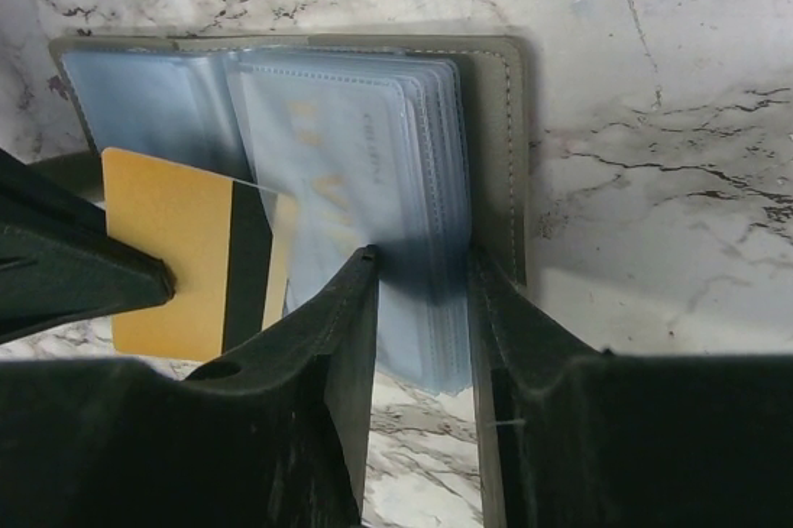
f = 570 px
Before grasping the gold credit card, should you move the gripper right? Nope.
